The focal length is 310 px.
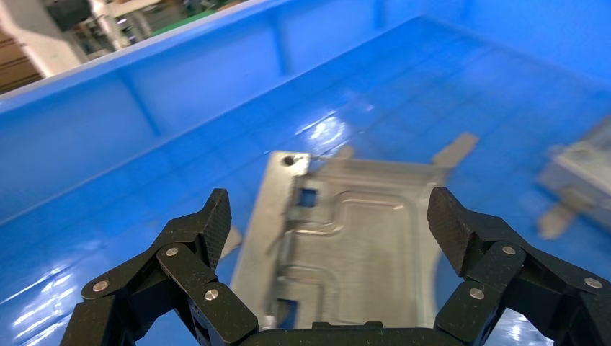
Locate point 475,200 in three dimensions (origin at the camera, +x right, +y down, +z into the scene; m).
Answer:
(0.176, 0.025, 0.323)

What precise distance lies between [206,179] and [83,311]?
296 millimetres

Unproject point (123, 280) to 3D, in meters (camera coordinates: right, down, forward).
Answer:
(-0.055, 0.031, 0.094)

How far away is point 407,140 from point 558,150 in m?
0.17

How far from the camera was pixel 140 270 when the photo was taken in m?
0.10

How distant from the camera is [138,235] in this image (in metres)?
0.33

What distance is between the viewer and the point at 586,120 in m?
0.38

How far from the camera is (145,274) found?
0.332 ft

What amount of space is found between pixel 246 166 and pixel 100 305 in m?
0.30

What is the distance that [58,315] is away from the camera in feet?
0.92

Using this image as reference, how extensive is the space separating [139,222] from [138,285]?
275 millimetres

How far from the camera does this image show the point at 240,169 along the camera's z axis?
0.38 metres

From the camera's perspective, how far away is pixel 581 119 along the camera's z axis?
15.04 inches

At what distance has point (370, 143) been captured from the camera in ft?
1.27

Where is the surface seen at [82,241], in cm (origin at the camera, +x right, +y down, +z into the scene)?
(-23.8, 6.9, 33.1)

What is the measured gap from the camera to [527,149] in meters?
0.36
